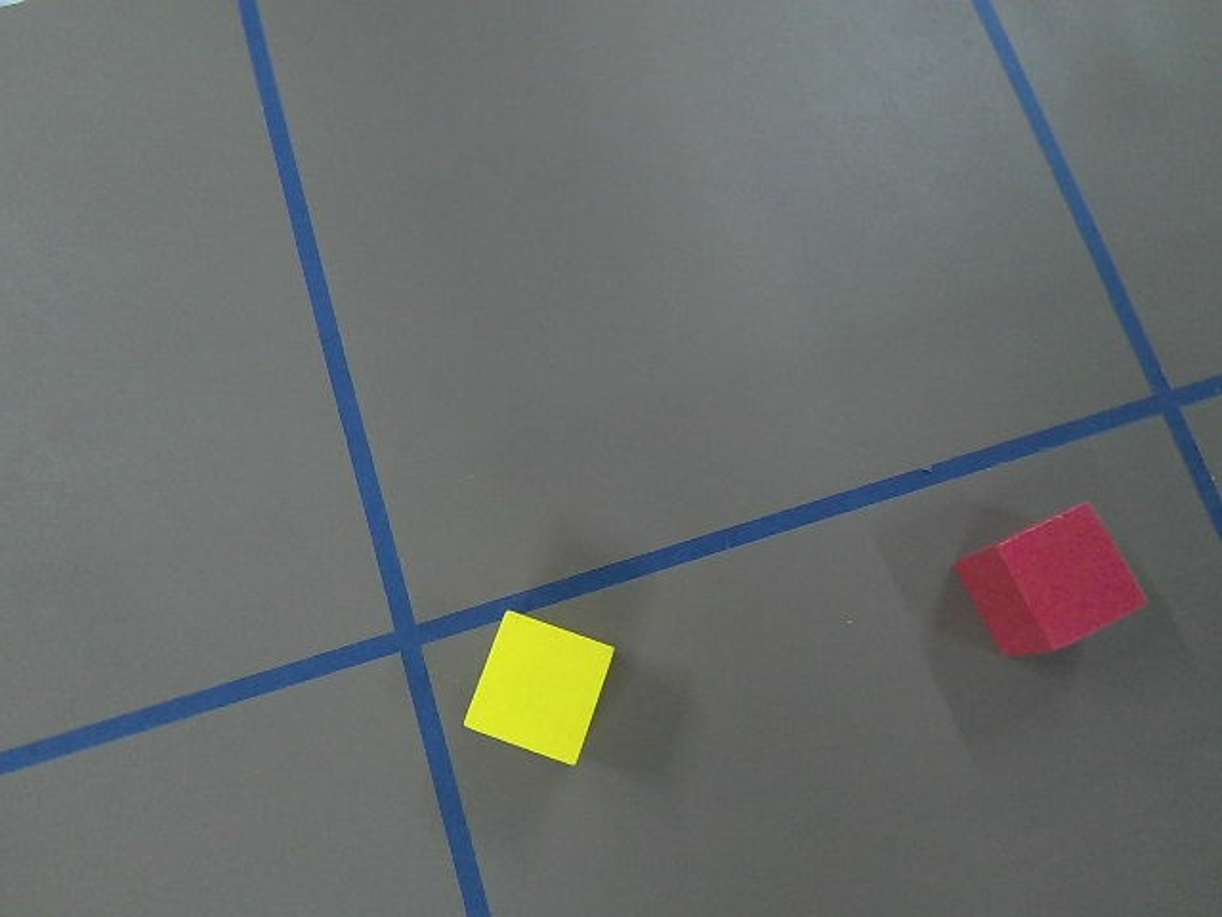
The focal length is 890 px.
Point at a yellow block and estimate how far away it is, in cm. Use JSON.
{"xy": [545, 673], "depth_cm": 37.9}
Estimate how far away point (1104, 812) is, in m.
0.418
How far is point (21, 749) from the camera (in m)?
0.412
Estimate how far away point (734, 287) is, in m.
0.471
